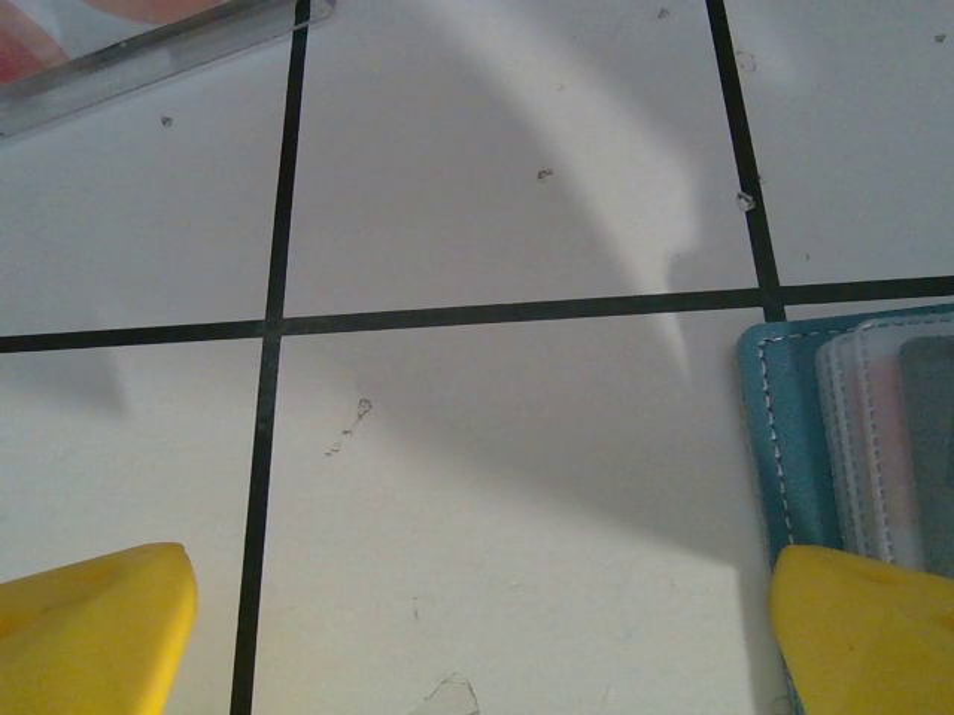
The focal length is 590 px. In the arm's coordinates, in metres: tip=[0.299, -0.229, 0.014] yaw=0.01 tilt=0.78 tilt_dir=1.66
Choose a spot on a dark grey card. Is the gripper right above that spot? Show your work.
Dark grey card: at (926, 356)
Where the gripper would land: (487, 573)
Offset right in the picture ≈ 0.074 m
Offset up in the picture ≈ 0.034 m
Picture right, in the arm's axes = (cos(yaw), sin(yaw)) = (cos(0.01), sin(0.01)) = (1.000, 0.010)
Picture up, in the arm's axes = (-sin(yaw), cos(yaw)) = (-0.010, 1.000)
Move = offset right × picture right + offset up × picture up = 0.074 × (1.000, 0.010) + 0.034 × (-0.010, 1.000) = (0.074, 0.035) m
Goal = tip + move = (0.299, -0.229) + (0.074, 0.035) = (0.373, -0.194) m
Length of the move = √(0.074² + 0.035²) = 0.082 m
Lined up (within 0.02 m)? 0.082 ≥ 0.02, so no
